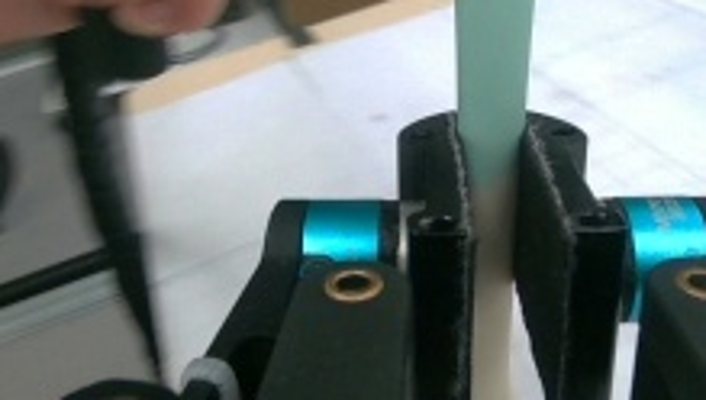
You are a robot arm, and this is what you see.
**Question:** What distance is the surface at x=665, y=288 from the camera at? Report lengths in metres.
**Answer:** Roughly 0.067 metres.

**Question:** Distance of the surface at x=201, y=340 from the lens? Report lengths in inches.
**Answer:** The depth is 12.0 inches.

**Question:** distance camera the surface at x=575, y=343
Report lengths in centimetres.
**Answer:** Roughly 7.8 centimetres.

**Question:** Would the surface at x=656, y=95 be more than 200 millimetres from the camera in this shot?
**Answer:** yes

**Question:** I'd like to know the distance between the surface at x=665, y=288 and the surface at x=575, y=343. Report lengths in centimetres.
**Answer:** ~1.5 centimetres

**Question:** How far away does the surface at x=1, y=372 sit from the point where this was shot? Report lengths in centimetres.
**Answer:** 125.7 centimetres from the camera.

